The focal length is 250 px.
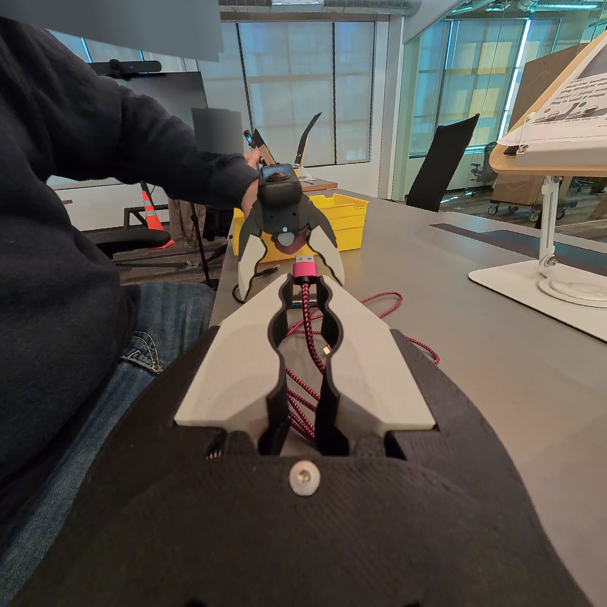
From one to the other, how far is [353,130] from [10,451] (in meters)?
5.995

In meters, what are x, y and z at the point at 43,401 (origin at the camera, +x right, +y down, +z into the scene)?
(-0.197, 0.074, 0.193)

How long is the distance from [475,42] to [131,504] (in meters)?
6.774

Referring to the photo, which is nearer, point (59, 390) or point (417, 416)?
point (417, 416)

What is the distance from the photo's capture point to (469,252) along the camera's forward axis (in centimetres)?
51.5

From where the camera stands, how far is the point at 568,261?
441 mm

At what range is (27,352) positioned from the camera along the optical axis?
186 millimetres

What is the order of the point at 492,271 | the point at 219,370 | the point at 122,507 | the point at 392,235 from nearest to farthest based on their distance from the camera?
the point at 122,507 → the point at 219,370 → the point at 492,271 → the point at 392,235

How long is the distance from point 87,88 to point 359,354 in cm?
46.6

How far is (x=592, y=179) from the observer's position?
427.4 cm

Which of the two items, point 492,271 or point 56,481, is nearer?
point 56,481

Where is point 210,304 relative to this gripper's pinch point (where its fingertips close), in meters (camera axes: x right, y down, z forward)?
(-0.160, 0.017, 0.284)

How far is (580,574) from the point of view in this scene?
0.123 metres

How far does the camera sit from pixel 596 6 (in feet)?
12.480

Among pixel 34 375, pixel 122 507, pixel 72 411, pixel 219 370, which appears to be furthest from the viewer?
pixel 72 411

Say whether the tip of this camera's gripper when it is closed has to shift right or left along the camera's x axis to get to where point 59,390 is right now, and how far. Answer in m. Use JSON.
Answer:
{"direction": "left", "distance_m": 0.196}

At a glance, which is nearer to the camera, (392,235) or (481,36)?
(392,235)

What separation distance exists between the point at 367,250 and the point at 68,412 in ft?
1.793

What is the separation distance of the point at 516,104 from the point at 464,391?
4.410 meters

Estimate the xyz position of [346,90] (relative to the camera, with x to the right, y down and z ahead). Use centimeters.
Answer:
(78.7, -386.2, 461.2)

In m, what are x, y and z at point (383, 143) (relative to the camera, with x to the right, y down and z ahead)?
(1.567, -3.137, 4.980)

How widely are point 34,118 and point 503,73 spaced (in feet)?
22.902

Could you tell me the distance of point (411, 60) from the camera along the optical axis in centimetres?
426.0

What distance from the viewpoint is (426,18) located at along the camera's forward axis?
362.2 cm

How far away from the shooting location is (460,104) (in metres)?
4.699

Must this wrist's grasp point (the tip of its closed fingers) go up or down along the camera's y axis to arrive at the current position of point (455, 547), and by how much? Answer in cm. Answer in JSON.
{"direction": "down", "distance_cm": 5.5}

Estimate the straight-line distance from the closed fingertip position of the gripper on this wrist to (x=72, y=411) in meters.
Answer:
0.234
